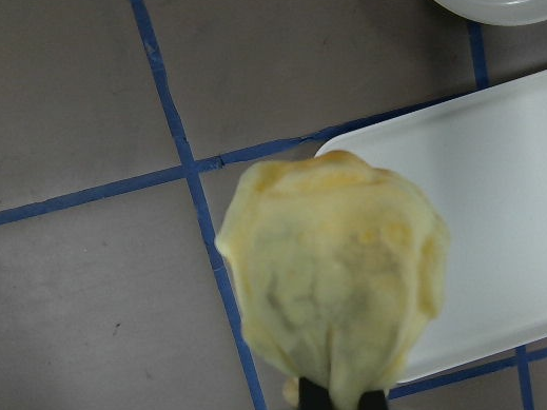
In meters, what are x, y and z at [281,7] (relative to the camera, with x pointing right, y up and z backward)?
(0.006, 0.144, -0.360)

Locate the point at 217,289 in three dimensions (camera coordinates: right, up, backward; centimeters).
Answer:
(-4.6, -6.9, -40.5)

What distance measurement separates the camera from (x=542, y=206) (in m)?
0.395

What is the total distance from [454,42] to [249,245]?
0.282 m

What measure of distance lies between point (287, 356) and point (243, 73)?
26.4 centimetres

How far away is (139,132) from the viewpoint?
37.7cm

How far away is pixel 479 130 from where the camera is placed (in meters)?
0.380

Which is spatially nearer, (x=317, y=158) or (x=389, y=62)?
(x=317, y=158)

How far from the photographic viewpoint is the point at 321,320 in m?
0.151

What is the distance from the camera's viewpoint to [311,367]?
0.474 ft

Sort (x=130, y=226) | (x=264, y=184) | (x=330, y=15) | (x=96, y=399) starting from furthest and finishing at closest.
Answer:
1. (x=96, y=399)
2. (x=130, y=226)
3. (x=330, y=15)
4. (x=264, y=184)

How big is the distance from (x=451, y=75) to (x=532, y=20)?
0.215 ft

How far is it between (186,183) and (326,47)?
0.149m

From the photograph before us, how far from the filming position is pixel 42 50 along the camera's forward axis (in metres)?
0.362

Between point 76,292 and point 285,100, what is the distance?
22.6 centimetres

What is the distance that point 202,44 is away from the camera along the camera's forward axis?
364mm

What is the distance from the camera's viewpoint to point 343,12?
1.184 ft

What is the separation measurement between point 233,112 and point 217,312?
0.164 meters

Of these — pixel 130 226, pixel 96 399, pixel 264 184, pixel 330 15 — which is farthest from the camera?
pixel 96 399

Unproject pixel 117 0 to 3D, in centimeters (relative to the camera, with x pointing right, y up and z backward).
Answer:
(-11.0, 14.5, -35.6)

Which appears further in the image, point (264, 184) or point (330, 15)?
point (330, 15)

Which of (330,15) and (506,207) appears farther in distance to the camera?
(506,207)

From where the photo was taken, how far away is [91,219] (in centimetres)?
39.0
